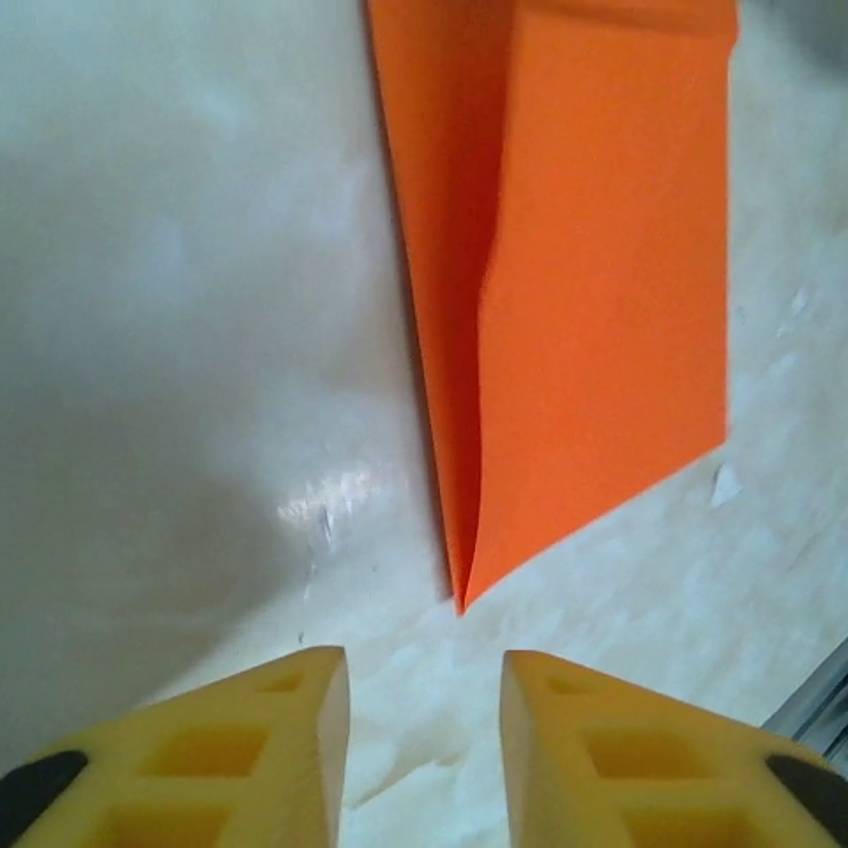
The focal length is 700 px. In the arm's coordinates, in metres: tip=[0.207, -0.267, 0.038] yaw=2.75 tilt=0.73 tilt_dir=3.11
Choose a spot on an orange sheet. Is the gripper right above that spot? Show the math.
Orange sheet: at (559, 124)
Where the gripper would land: (323, 614)
Gap right in the image ≈ 0.048 m
Gap up in the image ≈ 0.080 m
Image right, in the arm's axes = (cos(yaw), sin(yaw)) = (cos(2.75), sin(2.75)) = (-0.924, 0.382)
Image up, in the arm's axes = (-sin(yaw), cos(yaw)) = (-0.382, -0.924)
Move = gap right · image right + gap up · image up = 0.048 · (-0.924, 0.382) + 0.080 · (-0.382, -0.924) = (-0.075, -0.056) m
New position = tip + move = (0.207, -0.267) + (-0.075, -0.056) = (0.132, -0.323) m
Distance to move = √((-0.075)² + (-0.056)²) = 0.094 m
Lined up (within 0.02 m)? 0.094 ≥ 0.02, so no
